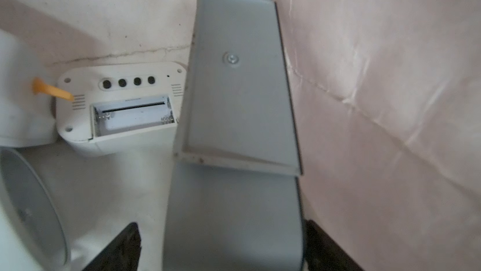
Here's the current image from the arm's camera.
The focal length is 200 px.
What is the distance that the fingertips are from the grey wedge-shaped alarm clock at x=236, y=97 (centimetres)? Return JSON.
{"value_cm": 6.3}
